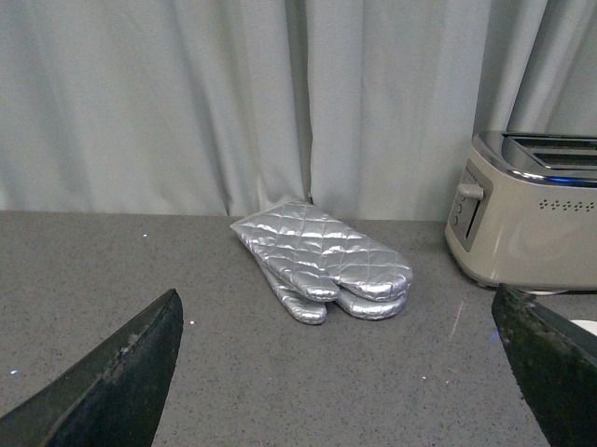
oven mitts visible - YES
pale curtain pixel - (280,103)
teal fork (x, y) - Can't see any teal fork
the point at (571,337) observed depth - 0.075 meters
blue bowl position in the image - Can't see any blue bowl
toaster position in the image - (532,215)
